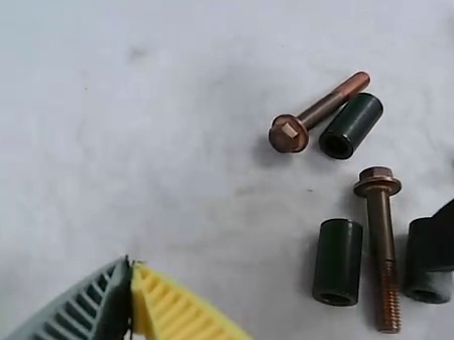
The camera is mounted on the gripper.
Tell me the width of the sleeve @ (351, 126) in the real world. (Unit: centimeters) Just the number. 1.8
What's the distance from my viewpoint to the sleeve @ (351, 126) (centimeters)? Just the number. 22.3
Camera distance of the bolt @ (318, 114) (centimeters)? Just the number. 23.2
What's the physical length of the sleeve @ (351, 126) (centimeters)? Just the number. 3.8
